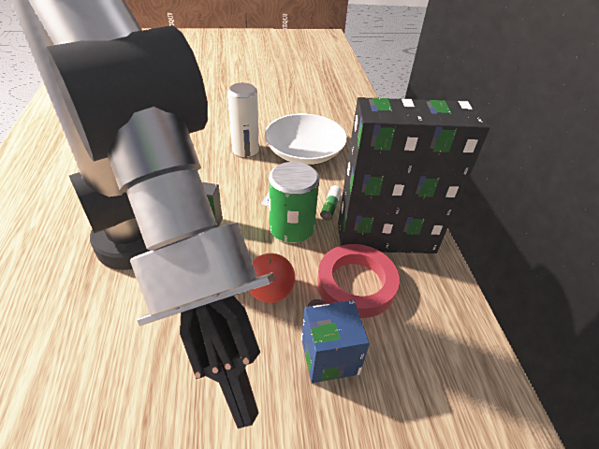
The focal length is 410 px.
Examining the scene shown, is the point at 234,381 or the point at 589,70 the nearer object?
the point at 234,381

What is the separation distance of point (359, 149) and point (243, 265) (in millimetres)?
270

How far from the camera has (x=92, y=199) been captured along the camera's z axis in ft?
1.691

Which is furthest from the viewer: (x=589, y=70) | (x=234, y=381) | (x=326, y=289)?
(x=589, y=70)

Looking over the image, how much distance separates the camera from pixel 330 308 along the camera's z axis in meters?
0.479

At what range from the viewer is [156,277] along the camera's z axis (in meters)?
0.304

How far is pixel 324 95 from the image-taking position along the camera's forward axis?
1006 mm

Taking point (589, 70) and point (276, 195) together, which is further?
point (589, 70)

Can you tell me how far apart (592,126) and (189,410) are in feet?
2.601

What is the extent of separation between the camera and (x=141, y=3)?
1.211m

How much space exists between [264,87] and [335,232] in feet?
1.698

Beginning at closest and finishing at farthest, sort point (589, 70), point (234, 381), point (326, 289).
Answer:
point (234, 381)
point (326, 289)
point (589, 70)

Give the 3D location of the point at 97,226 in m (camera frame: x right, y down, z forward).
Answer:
(-0.262, 0.003, 0.535)

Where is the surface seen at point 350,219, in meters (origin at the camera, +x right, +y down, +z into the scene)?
(0.074, -0.007, 0.596)

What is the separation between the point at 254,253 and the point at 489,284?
72.6cm

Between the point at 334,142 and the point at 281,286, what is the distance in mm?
399

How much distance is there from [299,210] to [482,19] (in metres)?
0.809

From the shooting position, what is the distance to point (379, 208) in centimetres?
58.1

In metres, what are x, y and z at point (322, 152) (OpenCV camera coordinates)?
(0.046, -0.146, 0.829)

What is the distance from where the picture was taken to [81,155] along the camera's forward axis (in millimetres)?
472

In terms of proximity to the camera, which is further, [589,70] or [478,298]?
[589,70]

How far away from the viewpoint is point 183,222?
0.294 metres

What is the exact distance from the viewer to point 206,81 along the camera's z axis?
1030mm
